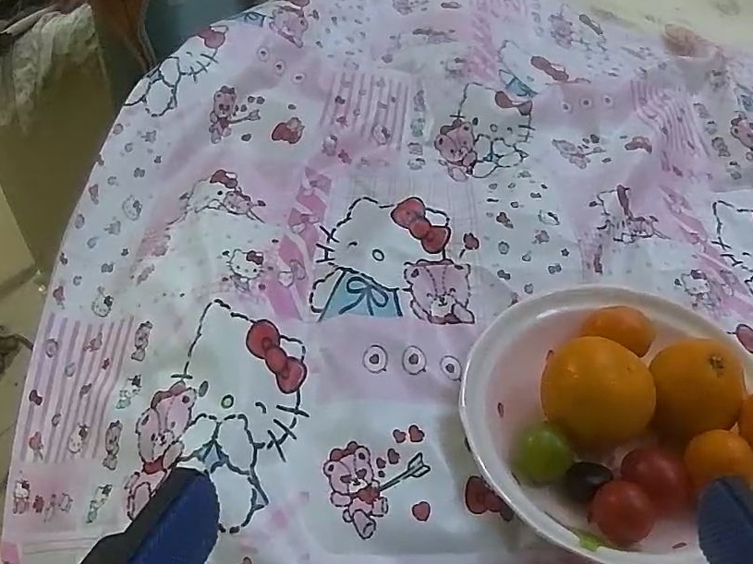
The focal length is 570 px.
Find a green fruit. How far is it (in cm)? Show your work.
Position in the image: (542, 452)
Endpoints: (519, 434), (561, 476)
Size in pixels = sqrt((561 - 519)^2 + (476 - 434)^2) = 59 px
Real size: about 3.0 cm
Depth = focal length * real size / size in pixels = 570 * 3.0 / 59 = 29.0 cm
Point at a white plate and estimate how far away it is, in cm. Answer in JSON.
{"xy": [506, 360], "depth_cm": 33.1}
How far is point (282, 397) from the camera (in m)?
0.294
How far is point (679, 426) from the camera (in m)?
0.293
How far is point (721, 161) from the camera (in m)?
0.519
